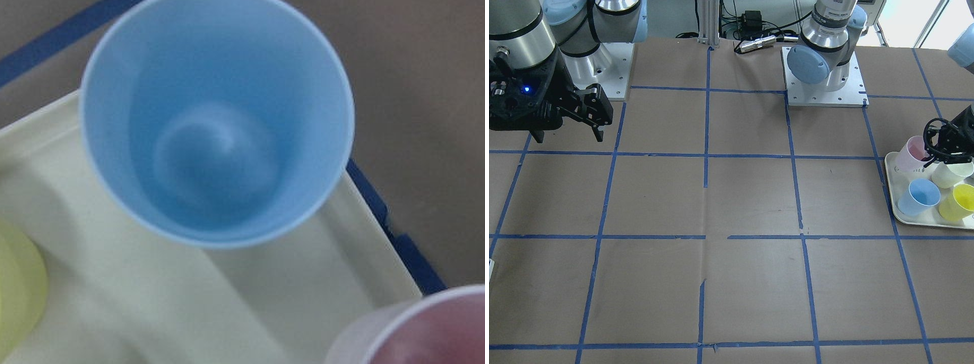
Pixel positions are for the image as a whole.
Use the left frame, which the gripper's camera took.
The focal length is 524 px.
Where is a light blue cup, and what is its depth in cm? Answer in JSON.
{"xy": [217, 113], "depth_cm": 22.6}
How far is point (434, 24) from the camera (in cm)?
25.5
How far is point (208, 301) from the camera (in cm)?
22.5
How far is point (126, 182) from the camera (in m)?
0.165
